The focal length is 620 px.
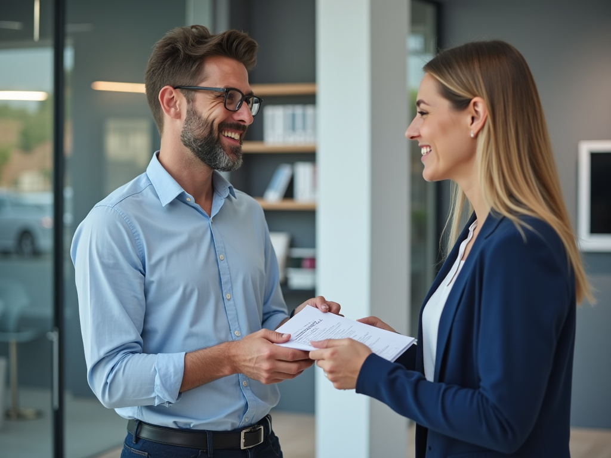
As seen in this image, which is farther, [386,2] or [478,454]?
[386,2]

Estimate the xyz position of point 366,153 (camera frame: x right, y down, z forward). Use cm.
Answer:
(30, -37, 306)

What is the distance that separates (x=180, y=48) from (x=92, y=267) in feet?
2.23

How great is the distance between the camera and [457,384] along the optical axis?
128 centimetres

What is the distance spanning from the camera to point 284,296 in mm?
5094

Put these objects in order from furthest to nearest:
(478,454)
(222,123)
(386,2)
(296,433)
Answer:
(296,433) > (386,2) > (222,123) > (478,454)

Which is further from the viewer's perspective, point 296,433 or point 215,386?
point 296,433

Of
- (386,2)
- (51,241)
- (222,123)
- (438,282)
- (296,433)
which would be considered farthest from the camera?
(296,433)

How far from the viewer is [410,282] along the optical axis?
477cm

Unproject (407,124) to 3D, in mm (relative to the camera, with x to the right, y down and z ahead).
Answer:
(529, -541, 3215)

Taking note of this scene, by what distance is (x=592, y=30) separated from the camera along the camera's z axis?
4836 millimetres

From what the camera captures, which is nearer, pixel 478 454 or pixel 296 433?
pixel 478 454

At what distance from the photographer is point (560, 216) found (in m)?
1.31

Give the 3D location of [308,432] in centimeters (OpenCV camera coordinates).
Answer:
(3, 157, 478)

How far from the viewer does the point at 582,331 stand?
15.9 ft

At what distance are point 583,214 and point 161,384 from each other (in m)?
4.22

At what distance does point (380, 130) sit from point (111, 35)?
2.00m

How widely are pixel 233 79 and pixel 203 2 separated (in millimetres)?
3342

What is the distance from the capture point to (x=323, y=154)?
10.4ft

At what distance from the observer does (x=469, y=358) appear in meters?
1.27

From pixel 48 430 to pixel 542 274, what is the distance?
342cm

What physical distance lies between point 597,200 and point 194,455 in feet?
13.8

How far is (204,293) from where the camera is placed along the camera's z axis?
1660mm
